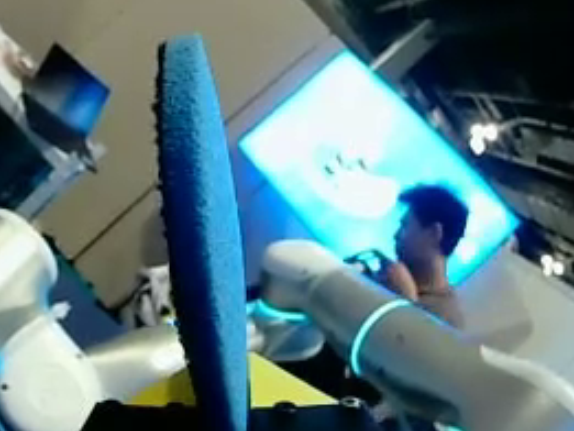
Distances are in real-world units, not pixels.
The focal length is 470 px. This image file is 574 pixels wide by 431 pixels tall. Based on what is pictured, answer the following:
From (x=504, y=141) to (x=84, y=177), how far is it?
5.992 m

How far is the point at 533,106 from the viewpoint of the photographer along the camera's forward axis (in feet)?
17.742

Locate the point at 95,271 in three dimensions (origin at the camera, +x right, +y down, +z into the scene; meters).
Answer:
(-0.985, 0.305, 2.269)

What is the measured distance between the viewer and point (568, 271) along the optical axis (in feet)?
21.393

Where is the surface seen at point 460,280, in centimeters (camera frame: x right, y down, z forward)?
(63.6, 24.2, 161.2)

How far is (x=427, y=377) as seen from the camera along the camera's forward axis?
1.328 ft

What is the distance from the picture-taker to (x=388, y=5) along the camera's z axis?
5.957m

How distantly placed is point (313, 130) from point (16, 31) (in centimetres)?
163.5

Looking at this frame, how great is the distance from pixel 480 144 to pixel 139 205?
18.994ft

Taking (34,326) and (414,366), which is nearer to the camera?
(34,326)

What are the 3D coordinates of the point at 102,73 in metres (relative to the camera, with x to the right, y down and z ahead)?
(-0.906, -0.697, 2.096)

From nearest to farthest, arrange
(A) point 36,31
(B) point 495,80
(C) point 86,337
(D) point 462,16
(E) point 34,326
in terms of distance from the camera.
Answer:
1. (E) point 34,326
2. (C) point 86,337
3. (A) point 36,31
4. (D) point 462,16
5. (B) point 495,80

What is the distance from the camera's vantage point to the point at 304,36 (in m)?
2.134

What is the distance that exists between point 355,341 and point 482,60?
6138mm

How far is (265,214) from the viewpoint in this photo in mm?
2205

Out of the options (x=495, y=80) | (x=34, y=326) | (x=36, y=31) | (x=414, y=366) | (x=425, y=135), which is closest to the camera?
(x=34, y=326)

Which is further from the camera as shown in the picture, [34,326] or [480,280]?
[480,280]

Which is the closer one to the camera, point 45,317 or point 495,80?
point 45,317

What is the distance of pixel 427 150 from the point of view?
67.81 inches

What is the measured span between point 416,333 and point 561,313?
2.682 meters

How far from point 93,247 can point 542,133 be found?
18.929 ft

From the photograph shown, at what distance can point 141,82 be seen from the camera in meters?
2.119

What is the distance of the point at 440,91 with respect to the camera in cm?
658.9
